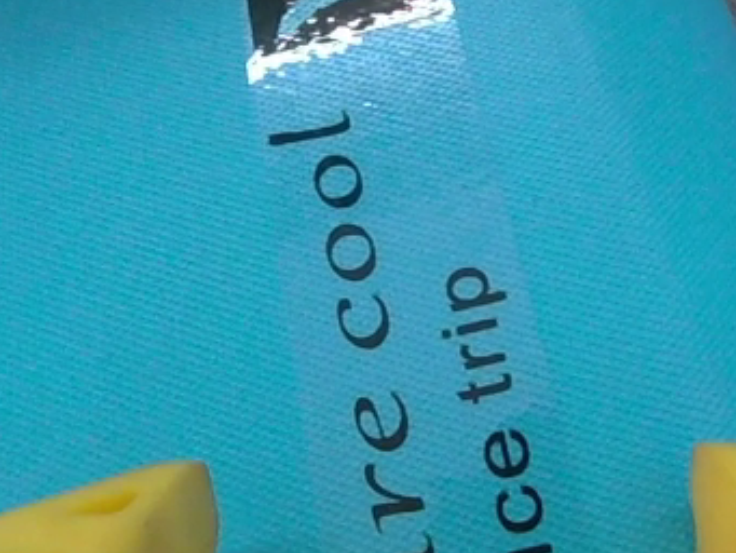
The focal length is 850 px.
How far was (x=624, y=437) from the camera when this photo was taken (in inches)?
4.07

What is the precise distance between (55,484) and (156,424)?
15 mm

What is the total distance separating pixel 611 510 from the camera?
101mm

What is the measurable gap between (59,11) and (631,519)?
0.368ft

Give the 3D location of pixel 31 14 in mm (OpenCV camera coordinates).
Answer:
(-54, -42, 136)

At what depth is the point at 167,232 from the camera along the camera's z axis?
0.389ft

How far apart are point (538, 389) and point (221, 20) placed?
7.1cm

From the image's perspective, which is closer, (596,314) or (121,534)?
(121,534)

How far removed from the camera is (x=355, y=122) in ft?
0.384

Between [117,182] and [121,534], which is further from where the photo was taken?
[117,182]

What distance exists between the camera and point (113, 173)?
123 millimetres

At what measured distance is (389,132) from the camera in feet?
0.381

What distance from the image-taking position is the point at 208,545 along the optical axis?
9.8 cm

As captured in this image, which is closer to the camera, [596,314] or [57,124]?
[596,314]

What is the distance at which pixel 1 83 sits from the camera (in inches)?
5.23

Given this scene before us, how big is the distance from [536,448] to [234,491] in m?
0.037

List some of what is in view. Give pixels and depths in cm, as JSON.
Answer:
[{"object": "turquoise lid", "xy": [7, 98], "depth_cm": 13.2}]

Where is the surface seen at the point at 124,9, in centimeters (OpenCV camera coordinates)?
(-3.8, -4.2, 13.1)
